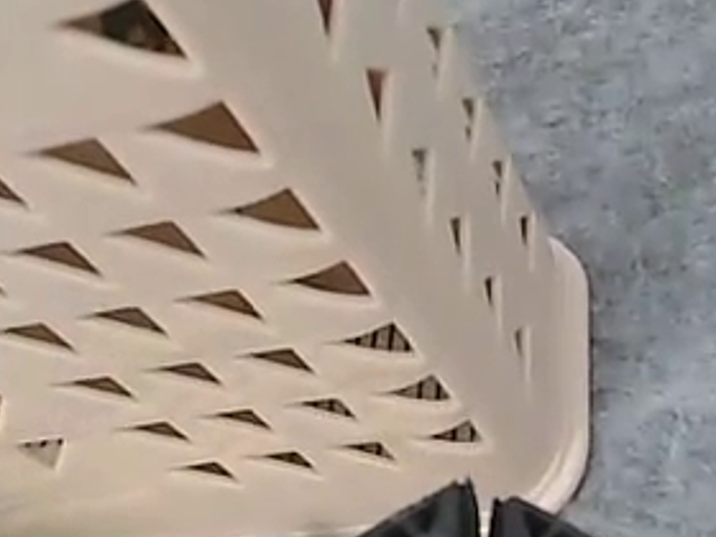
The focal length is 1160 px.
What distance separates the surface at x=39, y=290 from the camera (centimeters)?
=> The camera is 16.8 cm from the surface at x=39, y=290.
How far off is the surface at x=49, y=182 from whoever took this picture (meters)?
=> Approximately 0.148 m.
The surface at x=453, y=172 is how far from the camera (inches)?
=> About 7.2 in from the camera.
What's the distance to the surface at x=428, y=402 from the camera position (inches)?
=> It's roughly 7.3 in from the lens.
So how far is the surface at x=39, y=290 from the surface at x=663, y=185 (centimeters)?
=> Around 13.5 cm.
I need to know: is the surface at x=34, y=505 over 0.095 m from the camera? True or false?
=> True.
